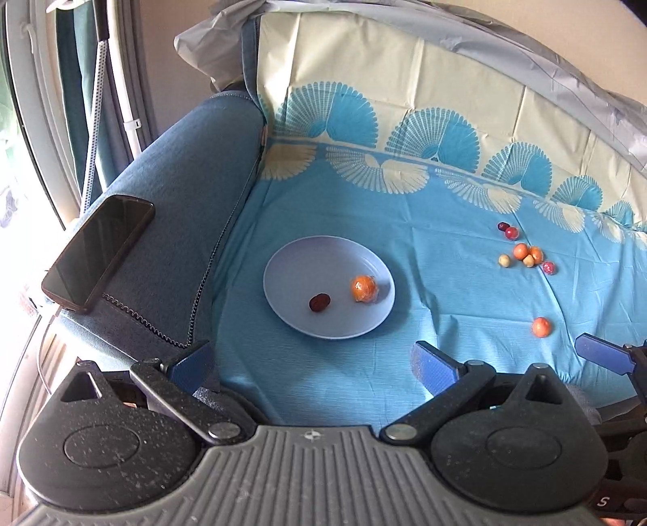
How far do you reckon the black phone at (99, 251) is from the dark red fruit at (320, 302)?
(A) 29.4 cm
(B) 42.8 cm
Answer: (A) 29.4 cm
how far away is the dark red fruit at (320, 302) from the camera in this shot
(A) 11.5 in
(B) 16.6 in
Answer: (B) 16.6 in
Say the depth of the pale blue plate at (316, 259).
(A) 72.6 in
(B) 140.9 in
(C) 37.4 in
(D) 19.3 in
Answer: (D) 19.3 in
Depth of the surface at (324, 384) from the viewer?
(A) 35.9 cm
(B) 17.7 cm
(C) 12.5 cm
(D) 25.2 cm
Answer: (A) 35.9 cm
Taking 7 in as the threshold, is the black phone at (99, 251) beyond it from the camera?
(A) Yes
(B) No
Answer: (A) Yes
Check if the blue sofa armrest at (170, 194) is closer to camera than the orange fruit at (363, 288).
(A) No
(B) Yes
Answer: (B) Yes
